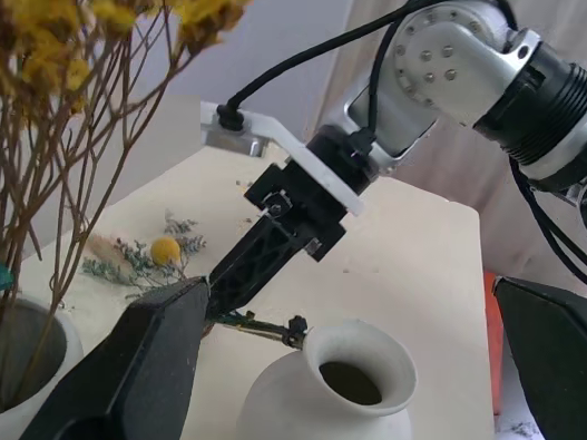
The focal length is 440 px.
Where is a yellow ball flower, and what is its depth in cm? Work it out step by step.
Position in the image: (165, 248)
Edges: (150, 251), (179, 251)
Size in the image = 179 - 150 = 29 px
True size ≈ 2.6 cm
Distance = focal length * true size / size in the image = 440 * 2.6 / 29 = 39.4 cm
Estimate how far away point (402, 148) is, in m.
0.265
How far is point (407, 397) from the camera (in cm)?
17.5
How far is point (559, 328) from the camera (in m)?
0.077
